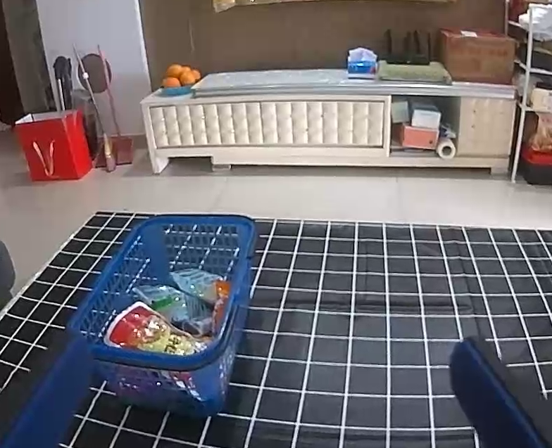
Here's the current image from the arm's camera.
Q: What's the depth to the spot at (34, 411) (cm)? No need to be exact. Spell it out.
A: Eight centimetres.
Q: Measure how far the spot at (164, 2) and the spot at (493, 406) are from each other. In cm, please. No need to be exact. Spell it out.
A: Two hundred thirty-four centimetres.
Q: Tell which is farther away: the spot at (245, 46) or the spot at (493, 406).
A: The spot at (245, 46).
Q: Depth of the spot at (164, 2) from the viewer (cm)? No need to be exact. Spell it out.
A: One hundred ninety-nine centimetres.
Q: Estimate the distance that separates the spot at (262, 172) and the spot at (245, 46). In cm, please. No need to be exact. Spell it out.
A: Sixty-six centimetres.
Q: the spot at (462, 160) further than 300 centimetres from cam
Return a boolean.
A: False
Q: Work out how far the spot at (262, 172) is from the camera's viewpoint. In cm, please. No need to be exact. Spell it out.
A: Two hundred two centimetres.
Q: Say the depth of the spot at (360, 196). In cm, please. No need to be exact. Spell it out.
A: One hundred seventy-six centimetres.
